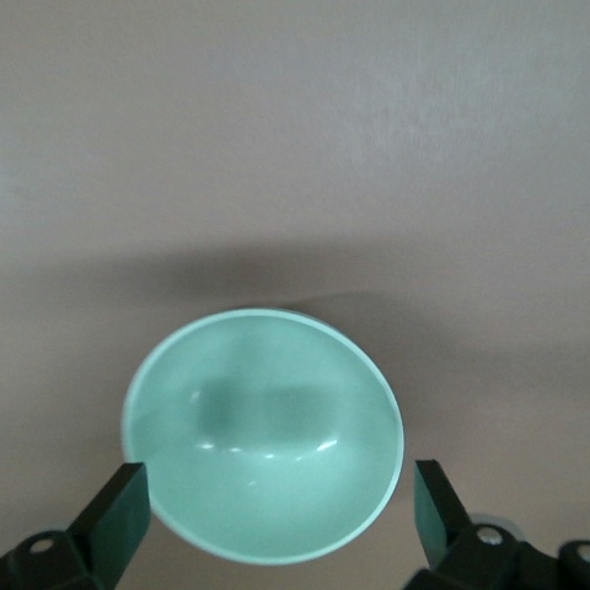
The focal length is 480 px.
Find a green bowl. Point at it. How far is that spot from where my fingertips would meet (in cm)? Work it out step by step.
Where the fingertips would meet: at (282, 470), depth: about 16.4 cm
Green bowl: at (263, 420), depth: about 27.7 cm
Forward = object depth - fingertip depth = 27.7 - 16.4 = 11.3 cm
Right of the fingertips: about -1.9 cm
Down from the fingertips: about 1.3 cm
Distance = sqrt(forward^2 + right^2 + down^2) = sqrt(11.3^2 + (-1.9)^2 + 1.3^2) = 11.5 cm
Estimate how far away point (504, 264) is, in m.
0.25
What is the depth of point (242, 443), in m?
0.28
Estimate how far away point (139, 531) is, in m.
0.14
